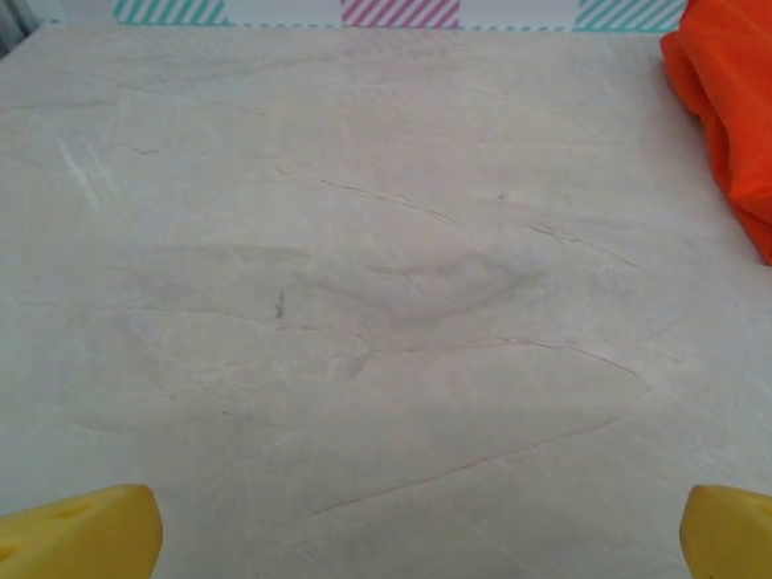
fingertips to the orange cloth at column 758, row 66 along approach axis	21 centimetres
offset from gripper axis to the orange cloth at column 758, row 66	right by 16 centimetres, then up by 7 centimetres
